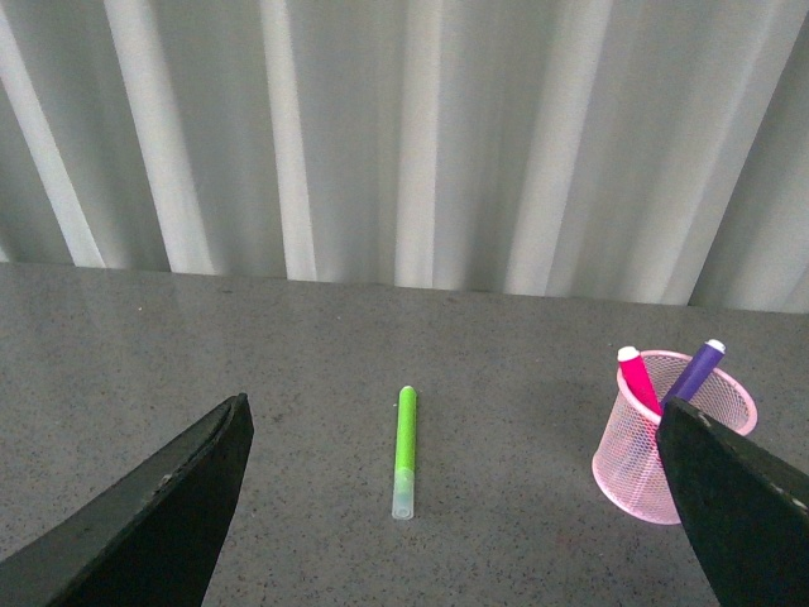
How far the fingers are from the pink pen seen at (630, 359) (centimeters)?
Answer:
31.2 cm
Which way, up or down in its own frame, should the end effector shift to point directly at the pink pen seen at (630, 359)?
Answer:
down
